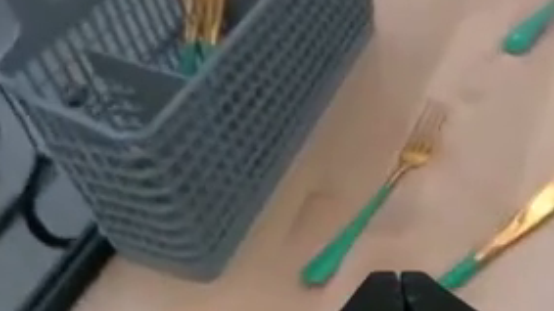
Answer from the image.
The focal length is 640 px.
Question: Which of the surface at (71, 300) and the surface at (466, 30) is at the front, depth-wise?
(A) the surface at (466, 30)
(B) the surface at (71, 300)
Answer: (B) the surface at (71, 300)

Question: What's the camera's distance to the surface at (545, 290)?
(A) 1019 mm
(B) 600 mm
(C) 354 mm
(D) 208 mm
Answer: (C) 354 mm

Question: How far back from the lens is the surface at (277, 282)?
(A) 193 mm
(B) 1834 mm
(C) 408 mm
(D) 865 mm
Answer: (C) 408 mm

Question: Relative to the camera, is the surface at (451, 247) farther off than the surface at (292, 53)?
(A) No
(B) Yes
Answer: (A) No

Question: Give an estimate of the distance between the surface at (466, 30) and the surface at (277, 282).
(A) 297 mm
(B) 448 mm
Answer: (A) 297 mm

